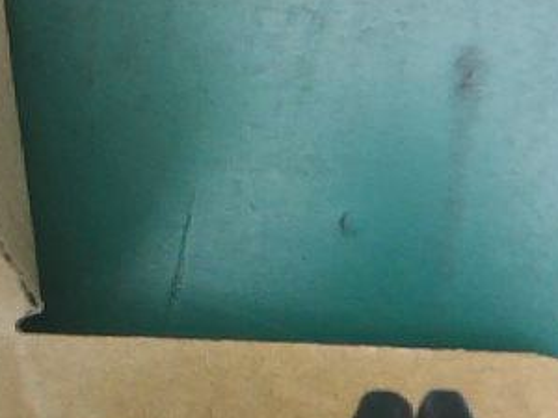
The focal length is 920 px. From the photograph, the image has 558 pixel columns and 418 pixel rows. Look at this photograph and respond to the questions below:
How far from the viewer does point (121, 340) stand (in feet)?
0.55

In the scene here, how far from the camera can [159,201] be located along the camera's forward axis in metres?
0.19

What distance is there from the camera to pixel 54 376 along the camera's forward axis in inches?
6.68

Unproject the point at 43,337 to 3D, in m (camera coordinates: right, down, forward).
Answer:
(-0.041, 0.023, 0.168)

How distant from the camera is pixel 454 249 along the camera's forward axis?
180 mm

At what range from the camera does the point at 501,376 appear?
0.536 feet

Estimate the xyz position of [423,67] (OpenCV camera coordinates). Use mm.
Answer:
(28, -28, 179)

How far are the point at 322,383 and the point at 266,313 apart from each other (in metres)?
0.03

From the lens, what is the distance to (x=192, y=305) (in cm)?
18.9

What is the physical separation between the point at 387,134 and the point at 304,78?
0.78 inches

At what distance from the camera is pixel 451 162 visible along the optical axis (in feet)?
0.59

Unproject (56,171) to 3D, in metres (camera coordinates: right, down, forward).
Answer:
(-0.043, -0.007, 0.191)

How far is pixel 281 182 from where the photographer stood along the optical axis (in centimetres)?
18.4

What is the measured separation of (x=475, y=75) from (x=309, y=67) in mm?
33

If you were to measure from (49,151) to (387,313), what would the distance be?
7.4cm

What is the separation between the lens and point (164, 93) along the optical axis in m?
0.19

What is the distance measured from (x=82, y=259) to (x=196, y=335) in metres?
0.03

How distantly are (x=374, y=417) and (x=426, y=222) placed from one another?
7.8cm
